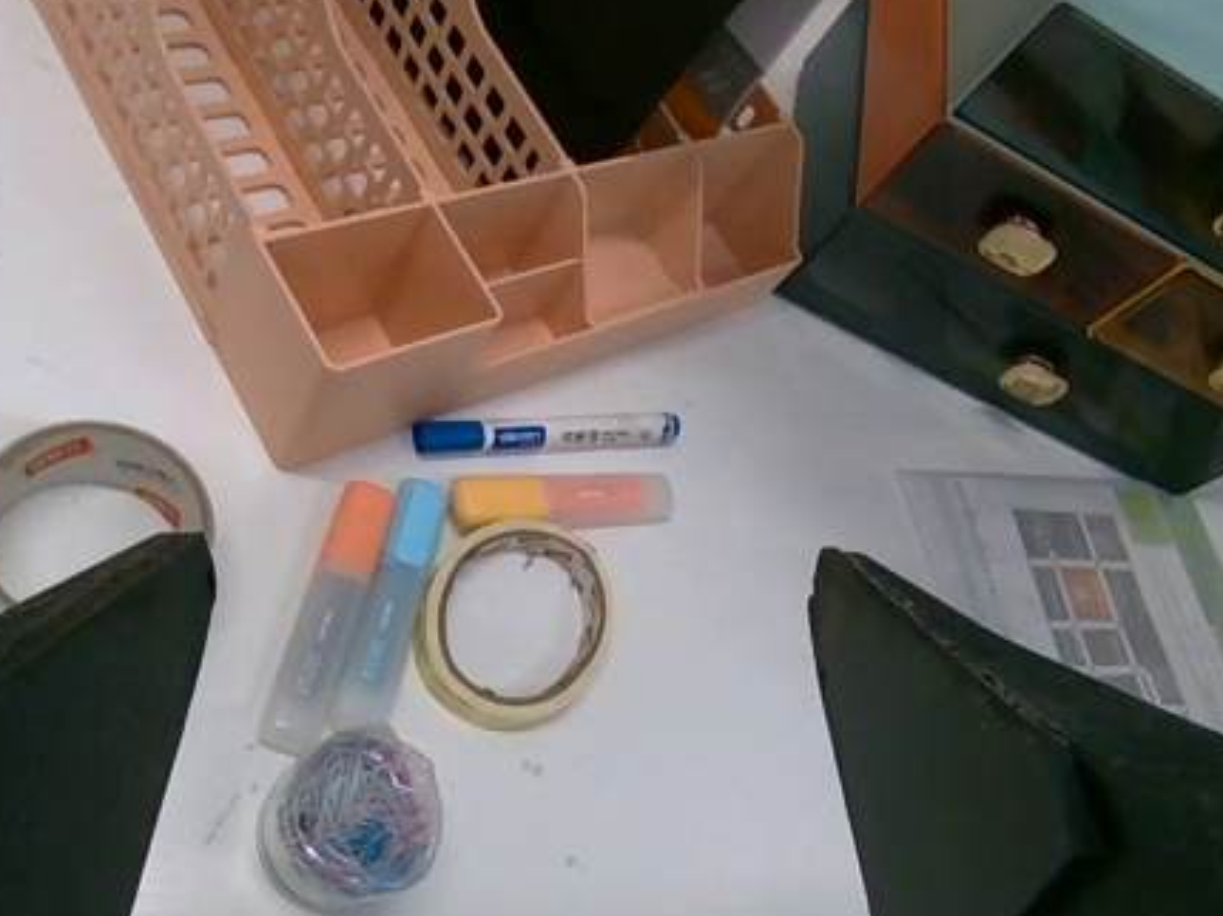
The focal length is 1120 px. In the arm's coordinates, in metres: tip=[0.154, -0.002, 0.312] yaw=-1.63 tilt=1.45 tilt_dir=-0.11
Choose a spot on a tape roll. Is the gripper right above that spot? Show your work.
Tape roll: pixel (476, 704)
Where the gripper would land: (159, 912)
Gap right in the picture ≈ 0.107 m
Gap up in the picture ≈ 0.087 m
Picture right, in the arm's axes = (cos(yaw), sin(yaw)) = (cos(-1.63), sin(-1.63)) = (-0.059, -0.998)
Picture up, in the arm's axes = (-sin(yaw), cos(yaw)) = (0.998, -0.059)
Move = gap right · picture right + gap up · picture up = 0.107 · (-0.059, -0.998) + 0.087 · (0.998, -0.059) = (0.081, -0.112) m
Target = tip + move = (0.154, -0.002) + (0.081, -0.112) = (0.235, -0.114) m
Distance to move = √(0.081² + (-0.112)²) = 0.138 m
Lined up (within 0.02 m)? 0.138 ≥ 0.02, so no
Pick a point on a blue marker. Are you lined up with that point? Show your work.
Blue marker: pixel (647, 428)
Where the gripper would land: (159, 912)
Gap right in the picture ≈ 0.192 m
Gap up in the picture ≈ 0.245 m
Picture right, in the arm's axes = (cos(yaw), sin(yaw)) = (cos(-1.63), sin(-1.63)) = (-0.059, -0.998)
Picture up, in the arm's axes = (-sin(yaw), cos(yaw)) = (0.998, -0.059)
Move = gap right · picture right + gap up · picture up = 0.192 · (-0.059, -0.998) + 0.245 · (0.998, -0.059) = (0.233, -0.206) m
Target = tip + move = (0.154, -0.002) + (0.233, -0.206) = (0.387, -0.208) m
Distance to move = √(0.233² + (-0.206)²) = 0.311 m
Lined up (within 0.02 m)? 0.311 ≥ 0.02, so no
